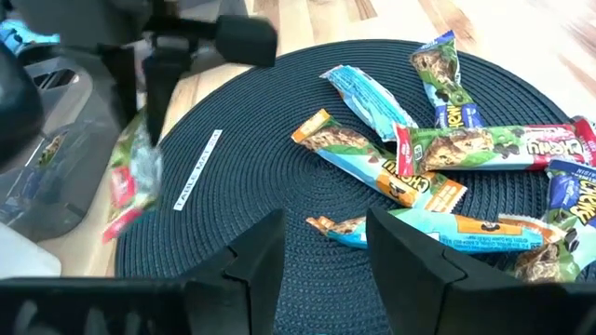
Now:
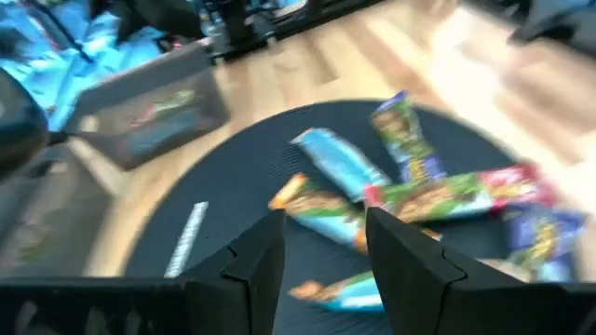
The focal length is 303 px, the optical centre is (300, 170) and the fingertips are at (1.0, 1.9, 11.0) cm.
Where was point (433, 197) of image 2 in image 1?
[469, 145]
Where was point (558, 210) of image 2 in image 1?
out of view
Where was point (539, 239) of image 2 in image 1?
[584, 199]
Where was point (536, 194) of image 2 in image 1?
[585, 154]
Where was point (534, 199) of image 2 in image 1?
[582, 159]
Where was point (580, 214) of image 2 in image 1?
out of view
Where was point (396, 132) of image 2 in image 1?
[438, 74]
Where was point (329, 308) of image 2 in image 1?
[345, 242]
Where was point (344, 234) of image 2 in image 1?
[366, 173]
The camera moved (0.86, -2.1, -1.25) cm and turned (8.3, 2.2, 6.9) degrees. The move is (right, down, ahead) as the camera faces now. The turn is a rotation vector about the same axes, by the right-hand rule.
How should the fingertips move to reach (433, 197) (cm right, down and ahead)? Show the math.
Match in image 1: (469, 145)
Lens distortion: small
With the camera's turn undone = (469, 145) rotated by (-8.3, -2.2, -6.9) degrees = (452, 170)
Parallax in y = 170 - 197 = -27 px
Pixels from centre = 170 - 170 = 0 px
Depth = (focal length * move down - pixels from centre * move ahead) / parallax = (303 * (-2.1) - 0 * (-1.25)) / (-27) = (-636.3 - 0) / (-27) = -636.3 / (-27) = 23.6 cm
Right of the camera = (x - centre x) * depth / focal length = (433 - 300) * 23.6 / 303 = 10.4 cm
Down from the camera = (y - centre y) * depth / focal length = (197 - 170) * 23.6 / 303 = 2.1 cm
From the fingertips = (right, down, depth) - fingertips = (10.4, 2.1, 23.6) - (1.0, 1.9, 11.0) = (9.4, 0.2, 12.6) cm
Between the fingers? no
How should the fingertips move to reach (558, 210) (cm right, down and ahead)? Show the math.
Match in image 1: out of view, so can't triangulate
Depth by eye: about 20.3 cm
Right of the camera: about 17.6 cm
Down from the camera: about 2.7 cm
From the fingertips = (right, down, depth) - fingertips = (17.6, 2.7, 20.3) - (1.0, 1.9, 11.0) = (16.6, 0.8, 9.3) cm
Between the fingers? no
